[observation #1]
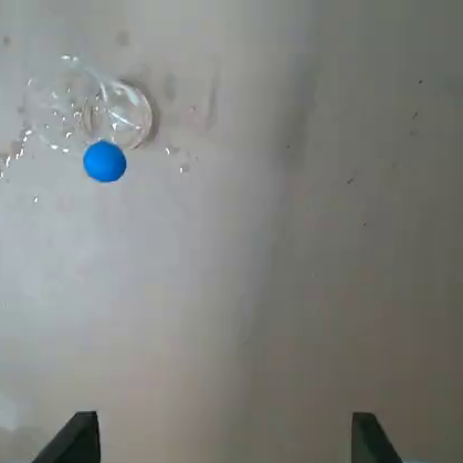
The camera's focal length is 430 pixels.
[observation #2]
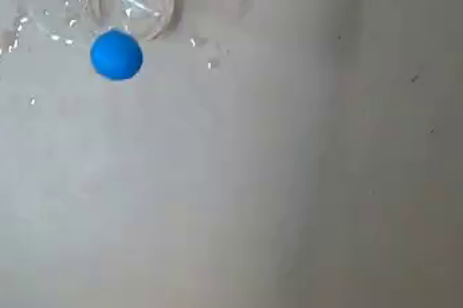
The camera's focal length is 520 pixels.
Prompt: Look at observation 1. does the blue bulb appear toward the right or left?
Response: Left.

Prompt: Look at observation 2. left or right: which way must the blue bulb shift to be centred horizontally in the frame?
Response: Right.

